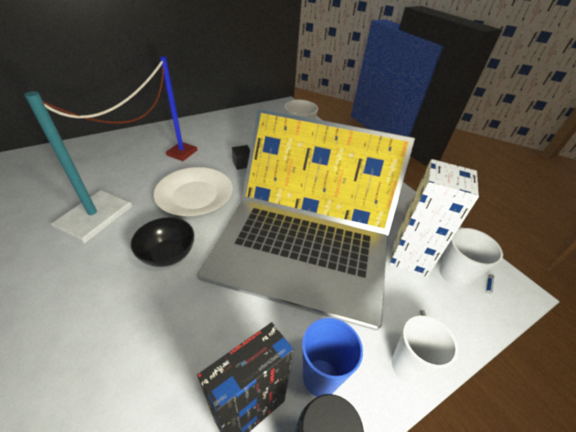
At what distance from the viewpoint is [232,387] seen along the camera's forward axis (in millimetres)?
291

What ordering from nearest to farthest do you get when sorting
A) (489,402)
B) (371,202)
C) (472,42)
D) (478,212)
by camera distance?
(371,202), (489,402), (472,42), (478,212)

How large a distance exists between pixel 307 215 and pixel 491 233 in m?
1.855

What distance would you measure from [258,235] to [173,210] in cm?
19.6

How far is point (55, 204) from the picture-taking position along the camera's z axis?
68.9 centimetres

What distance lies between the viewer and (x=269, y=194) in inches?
27.87

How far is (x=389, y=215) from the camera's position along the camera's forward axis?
66.6 centimetres

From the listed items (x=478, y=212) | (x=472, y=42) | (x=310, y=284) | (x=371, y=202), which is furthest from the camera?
(x=478, y=212)

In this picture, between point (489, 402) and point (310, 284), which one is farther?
point (489, 402)

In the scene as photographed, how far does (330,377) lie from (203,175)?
0.569m

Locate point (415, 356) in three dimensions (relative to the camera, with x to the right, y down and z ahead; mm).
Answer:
(165, 182, 406)

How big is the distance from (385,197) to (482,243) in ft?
0.647

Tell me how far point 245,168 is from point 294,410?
57.3cm

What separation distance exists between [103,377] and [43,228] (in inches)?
14.37

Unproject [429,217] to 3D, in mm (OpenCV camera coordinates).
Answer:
(236, 2, 522)

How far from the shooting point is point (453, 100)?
7.121 feet

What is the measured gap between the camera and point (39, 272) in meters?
0.565

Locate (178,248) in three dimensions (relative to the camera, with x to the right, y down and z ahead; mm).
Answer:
(-215, 65, 619)

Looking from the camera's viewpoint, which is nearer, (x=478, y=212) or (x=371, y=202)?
(x=371, y=202)

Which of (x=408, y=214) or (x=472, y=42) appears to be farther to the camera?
(x=472, y=42)

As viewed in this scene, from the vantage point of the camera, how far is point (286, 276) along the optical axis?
0.578 metres

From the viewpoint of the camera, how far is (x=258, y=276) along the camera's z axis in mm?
575

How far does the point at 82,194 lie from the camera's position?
2.021 ft
